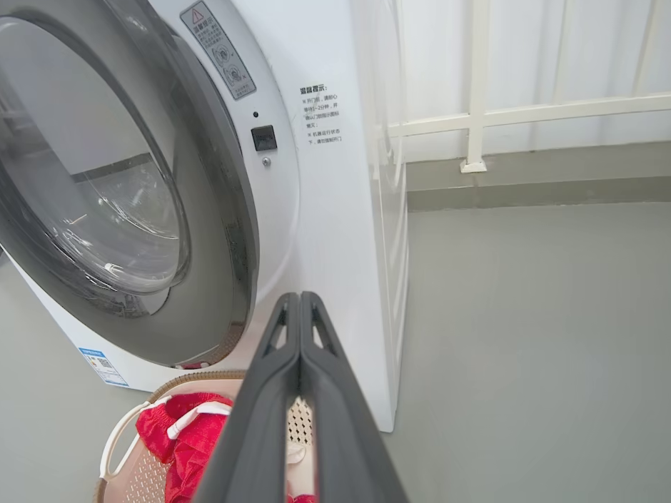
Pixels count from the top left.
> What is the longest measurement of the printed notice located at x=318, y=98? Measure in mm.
48 mm.
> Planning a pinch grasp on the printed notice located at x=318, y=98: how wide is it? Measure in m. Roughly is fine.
0.03 m.
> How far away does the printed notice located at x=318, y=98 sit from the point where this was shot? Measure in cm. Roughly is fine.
29 cm.
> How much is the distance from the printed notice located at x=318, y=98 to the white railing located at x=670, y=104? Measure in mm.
1151 mm.
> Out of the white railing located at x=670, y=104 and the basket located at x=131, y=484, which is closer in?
The basket.
